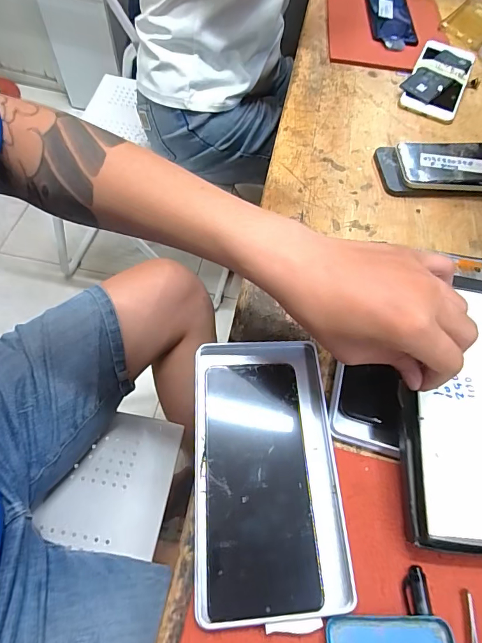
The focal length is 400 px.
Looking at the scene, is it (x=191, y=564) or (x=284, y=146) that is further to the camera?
(x=284, y=146)

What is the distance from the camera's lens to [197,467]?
0.997 feet

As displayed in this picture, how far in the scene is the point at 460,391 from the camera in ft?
1.001

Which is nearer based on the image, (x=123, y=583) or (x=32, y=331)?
(x=123, y=583)

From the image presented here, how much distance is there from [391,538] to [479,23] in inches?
31.22

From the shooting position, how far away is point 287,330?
0.361 metres

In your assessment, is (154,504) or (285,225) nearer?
(285,225)

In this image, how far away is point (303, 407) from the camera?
0.321 meters

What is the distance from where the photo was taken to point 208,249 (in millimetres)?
266

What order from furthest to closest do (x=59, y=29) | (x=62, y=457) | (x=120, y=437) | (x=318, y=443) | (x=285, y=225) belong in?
1. (x=59, y=29)
2. (x=120, y=437)
3. (x=62, y=457)
4. (x=318, y=443)
5. (x=285, y=225)

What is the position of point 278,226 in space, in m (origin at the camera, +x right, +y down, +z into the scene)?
(0.026, -0.065, 0.262)

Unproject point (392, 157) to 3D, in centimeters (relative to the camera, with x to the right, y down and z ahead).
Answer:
(18.0, -19.6, 45.2)

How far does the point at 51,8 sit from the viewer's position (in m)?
1.148

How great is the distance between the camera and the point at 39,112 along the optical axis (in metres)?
0.275

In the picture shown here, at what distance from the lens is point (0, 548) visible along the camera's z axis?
417 millimetres

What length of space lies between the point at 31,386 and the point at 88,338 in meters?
0.084

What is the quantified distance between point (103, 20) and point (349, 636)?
1497mm

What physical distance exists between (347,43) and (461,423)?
55.3 centimetres

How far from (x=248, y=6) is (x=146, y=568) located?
79.1 centimetres

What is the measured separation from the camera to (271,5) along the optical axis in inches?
23.25

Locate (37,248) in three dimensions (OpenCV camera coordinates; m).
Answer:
(-0.601, -0.221, 1.188)

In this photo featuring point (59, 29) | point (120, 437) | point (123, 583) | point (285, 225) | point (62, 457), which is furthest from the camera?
point (59, 29)

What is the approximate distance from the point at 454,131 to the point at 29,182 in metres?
0.500
